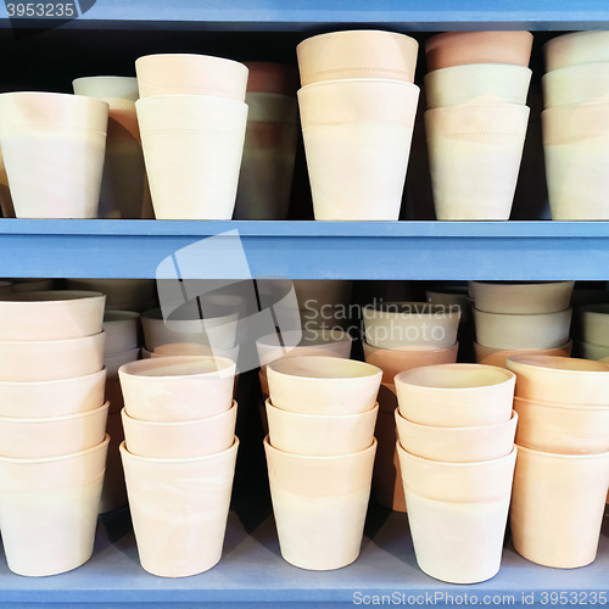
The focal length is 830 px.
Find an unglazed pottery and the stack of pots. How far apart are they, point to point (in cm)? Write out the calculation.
Unglazed pottery: at (357, 146), depth ≈ 90.5 cm
Stack of pots: at (179, 459), depth ≈ 92.5 cm
Difference across the image ≈ 39.8 cm
Depth difference = 92.5 − 90.5 = 2.0 cm
Distance = √(difference across the image² + depth difference²) = √(39.8² + 2.0²) = 39.9 cm
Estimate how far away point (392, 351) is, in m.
1.059
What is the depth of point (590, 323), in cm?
110.6
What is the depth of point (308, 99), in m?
0.916
